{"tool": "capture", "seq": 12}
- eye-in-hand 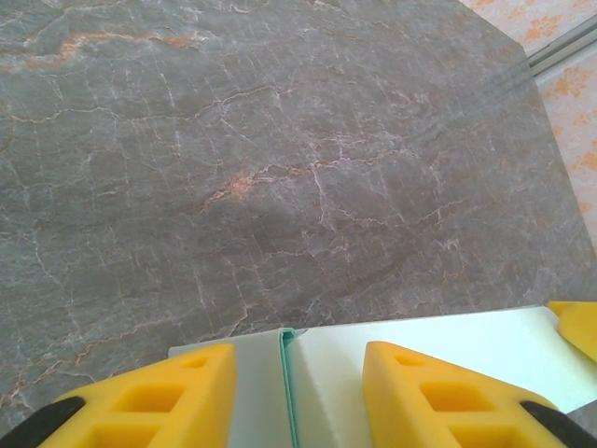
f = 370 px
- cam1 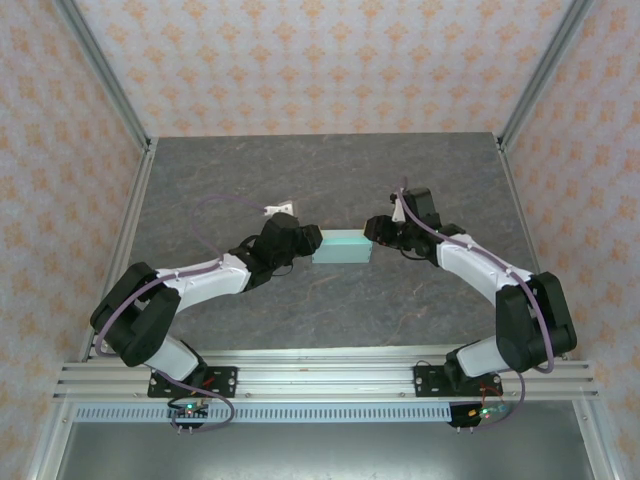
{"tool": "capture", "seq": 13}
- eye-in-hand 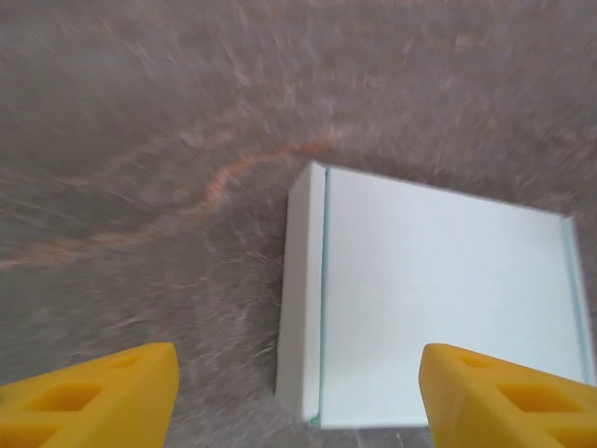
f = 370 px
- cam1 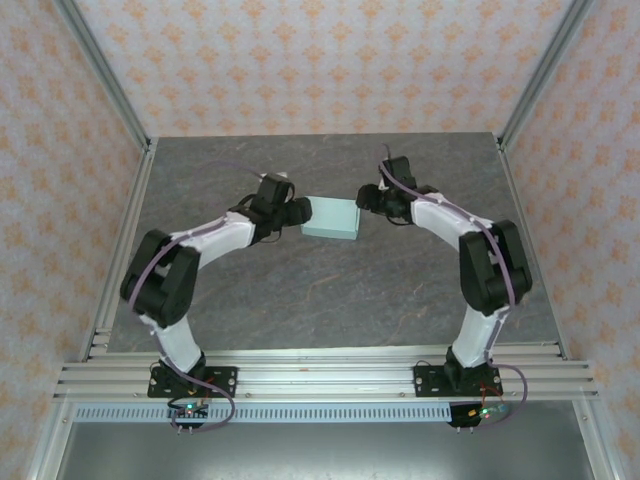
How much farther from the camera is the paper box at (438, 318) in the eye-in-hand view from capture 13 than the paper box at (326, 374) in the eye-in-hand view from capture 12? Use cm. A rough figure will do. 7 cm
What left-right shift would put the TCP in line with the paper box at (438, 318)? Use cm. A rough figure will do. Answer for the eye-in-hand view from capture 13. right: 6 cm
